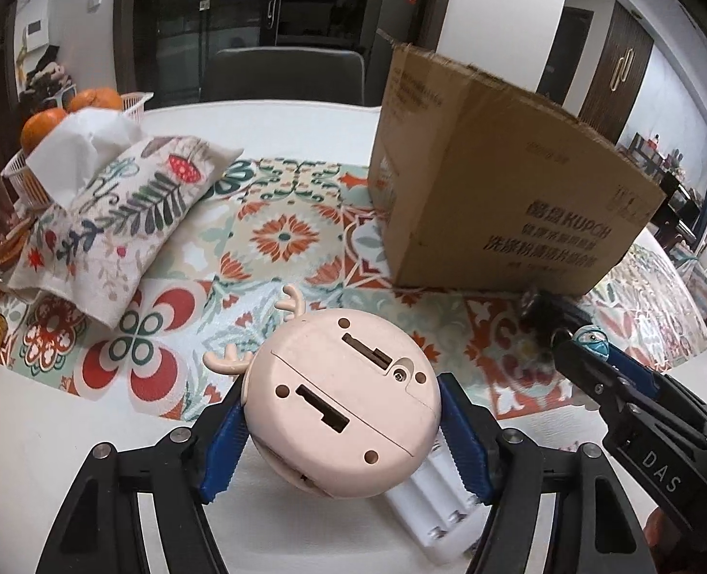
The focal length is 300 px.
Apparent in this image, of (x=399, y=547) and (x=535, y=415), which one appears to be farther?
(x=535, y=415)

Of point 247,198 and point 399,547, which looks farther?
point 247,198

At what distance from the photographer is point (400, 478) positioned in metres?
0.079

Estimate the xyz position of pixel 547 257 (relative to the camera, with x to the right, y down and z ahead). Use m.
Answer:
(0.149, -0.025, 0.193)

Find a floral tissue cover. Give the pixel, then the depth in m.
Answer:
(132, 204), 0.157 m

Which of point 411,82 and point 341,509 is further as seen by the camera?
point 411,82

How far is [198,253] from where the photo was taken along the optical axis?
20.6cm

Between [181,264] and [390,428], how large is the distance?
0.621ft

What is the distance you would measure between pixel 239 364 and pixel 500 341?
17.8cm

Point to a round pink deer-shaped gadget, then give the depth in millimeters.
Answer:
[345,407], 86 millimeters

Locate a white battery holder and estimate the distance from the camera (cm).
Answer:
(427,509), 11.4 cm

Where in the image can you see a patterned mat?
(272, 233)

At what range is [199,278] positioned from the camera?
19.1cm

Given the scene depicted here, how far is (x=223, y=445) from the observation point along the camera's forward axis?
73mm

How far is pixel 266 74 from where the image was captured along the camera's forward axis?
0.508 m

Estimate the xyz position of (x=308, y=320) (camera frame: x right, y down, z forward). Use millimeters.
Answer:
(-16, 12, 103)

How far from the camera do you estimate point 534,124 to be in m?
0.112

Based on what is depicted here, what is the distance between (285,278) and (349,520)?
0.509 ft

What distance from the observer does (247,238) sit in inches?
8.83

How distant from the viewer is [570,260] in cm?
19.8

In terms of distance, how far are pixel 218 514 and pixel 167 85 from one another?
1.780m
